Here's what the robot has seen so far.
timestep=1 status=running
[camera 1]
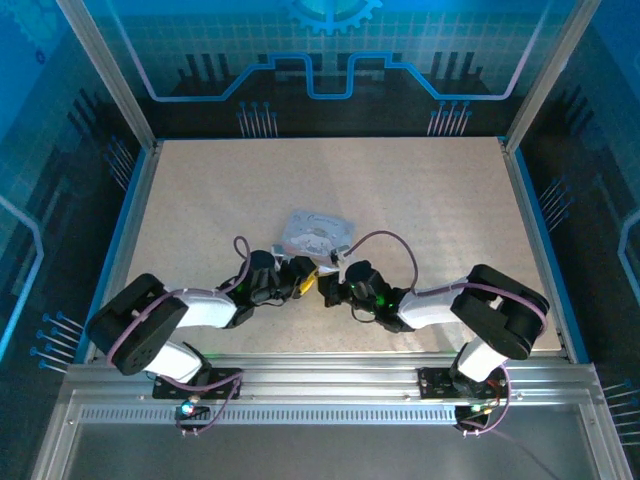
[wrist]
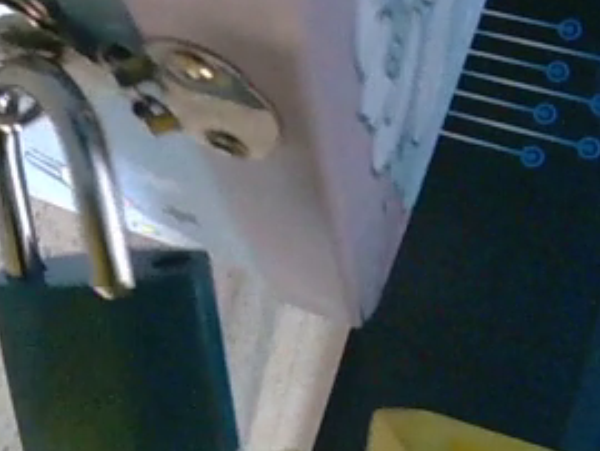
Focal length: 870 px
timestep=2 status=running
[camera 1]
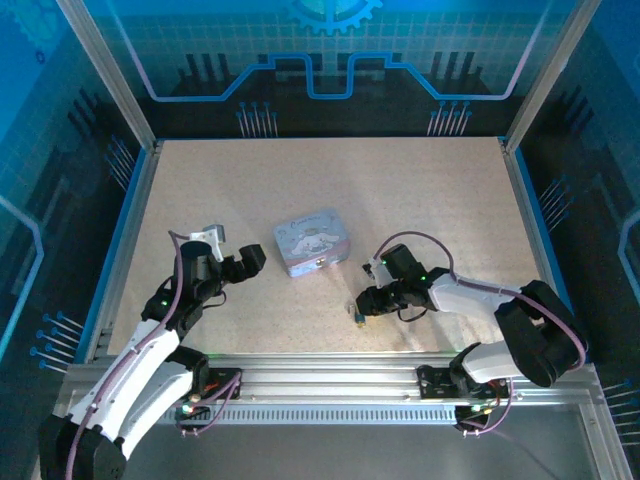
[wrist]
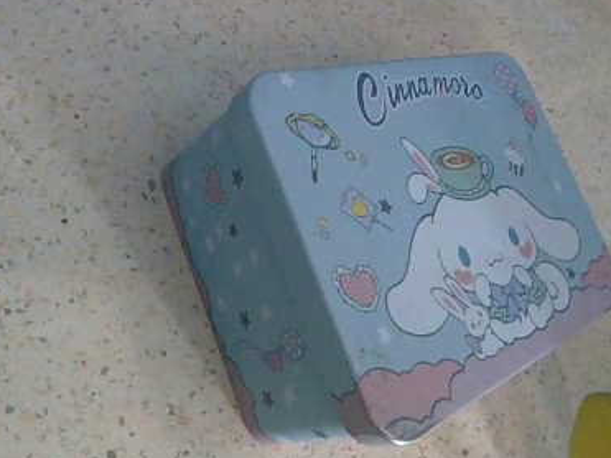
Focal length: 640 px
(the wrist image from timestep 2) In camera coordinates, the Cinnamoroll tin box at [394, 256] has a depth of 226 mm.
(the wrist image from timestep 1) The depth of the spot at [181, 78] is 88 mm.
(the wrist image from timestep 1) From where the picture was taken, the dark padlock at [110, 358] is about 92 mm away.
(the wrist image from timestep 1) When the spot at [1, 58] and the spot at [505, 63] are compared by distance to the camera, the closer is the spot at [1, 58].
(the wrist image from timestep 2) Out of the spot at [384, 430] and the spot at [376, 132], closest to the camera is the spot at [384, 430].
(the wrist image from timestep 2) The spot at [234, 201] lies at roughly 228 mm from the camera.
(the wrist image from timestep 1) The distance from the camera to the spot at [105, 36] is 88 mm.
